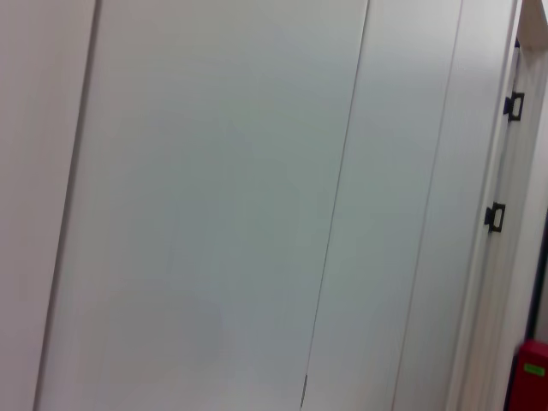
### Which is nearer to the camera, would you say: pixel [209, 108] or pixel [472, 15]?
Pixel [209, 108].

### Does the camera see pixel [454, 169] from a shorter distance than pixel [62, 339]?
No.

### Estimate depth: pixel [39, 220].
33.7 centimeters.

